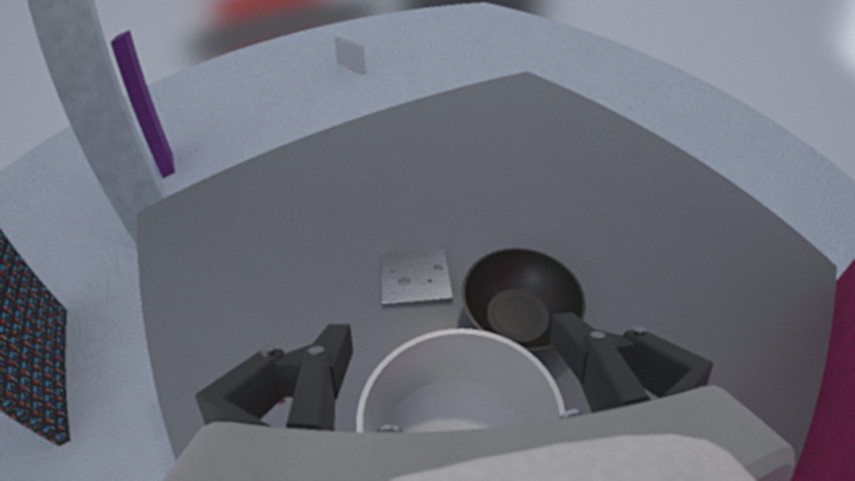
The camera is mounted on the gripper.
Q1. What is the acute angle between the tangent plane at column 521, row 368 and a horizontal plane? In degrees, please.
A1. 89

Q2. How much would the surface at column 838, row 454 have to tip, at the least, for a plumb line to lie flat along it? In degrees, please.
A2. 0

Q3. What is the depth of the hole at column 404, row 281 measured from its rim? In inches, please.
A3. 0.2

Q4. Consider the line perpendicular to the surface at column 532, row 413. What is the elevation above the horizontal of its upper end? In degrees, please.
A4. 4

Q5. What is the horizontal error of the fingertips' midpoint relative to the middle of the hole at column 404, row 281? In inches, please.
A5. 7.5

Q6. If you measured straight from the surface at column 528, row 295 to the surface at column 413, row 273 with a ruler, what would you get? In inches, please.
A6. 5.1

